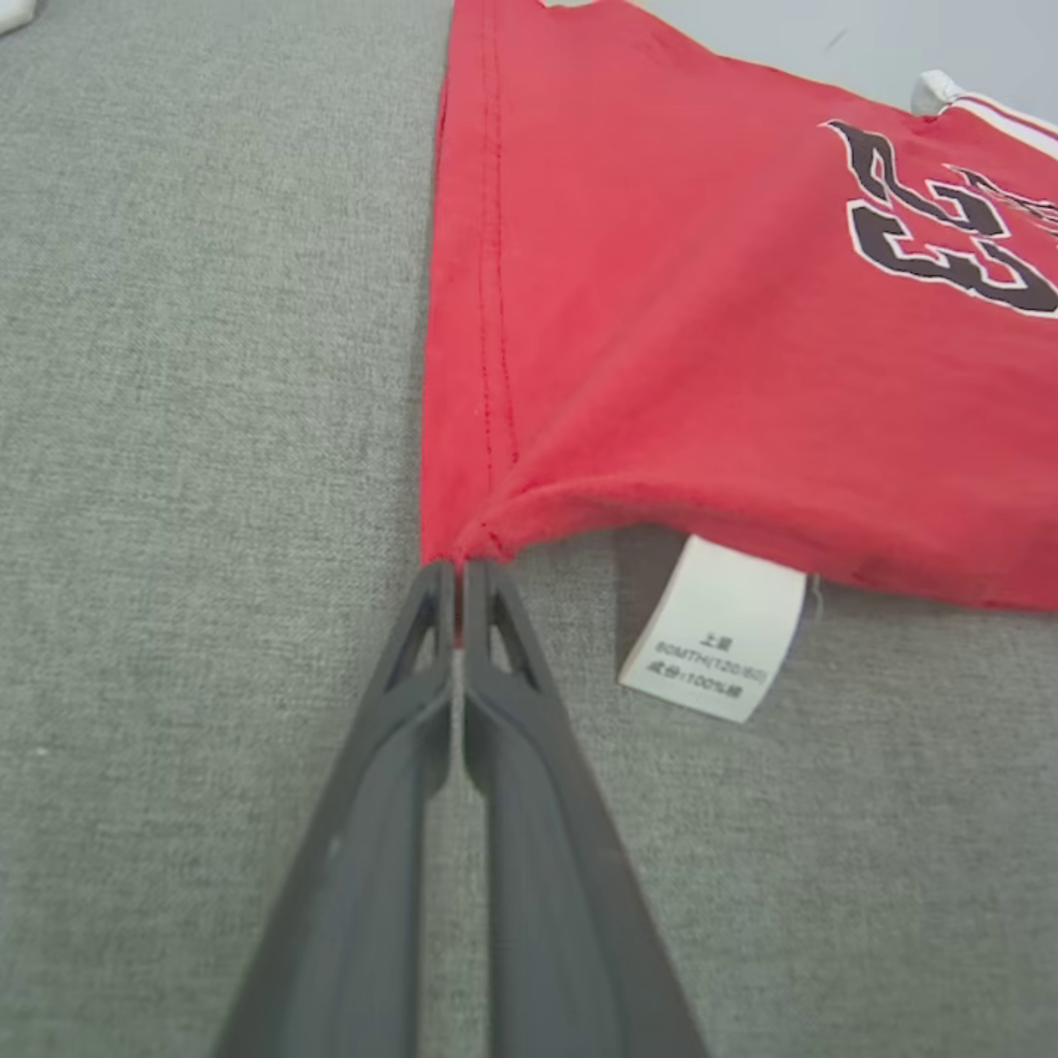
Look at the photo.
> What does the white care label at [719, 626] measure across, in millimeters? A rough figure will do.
24
